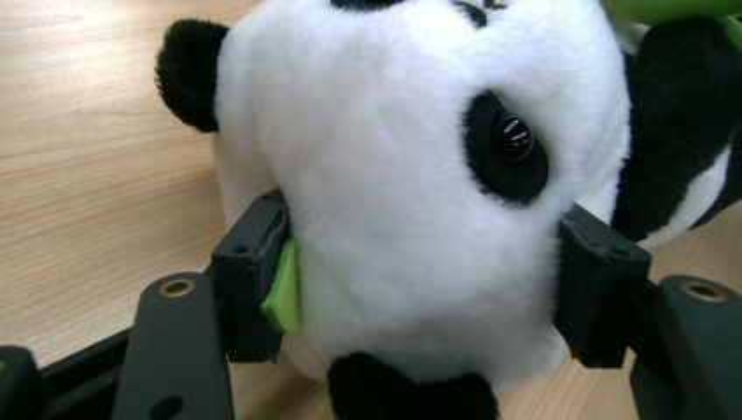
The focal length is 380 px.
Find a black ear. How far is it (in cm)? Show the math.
Pixel: (189, 55)
Edges: (156, 72), (215, 77)
Span in the image = √((215 − 156)² + (77 − 72)²) = 59 px
Actual span ≈ 1.7 cm
Depth = focal length × actual span / span in the image = 380 × 1.7 / 59 = 10.9 cm
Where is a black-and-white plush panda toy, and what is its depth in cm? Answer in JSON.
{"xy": [436, 118], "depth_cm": 8.4}
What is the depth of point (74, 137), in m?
0.141
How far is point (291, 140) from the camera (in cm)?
10.0
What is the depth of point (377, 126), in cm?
8.5
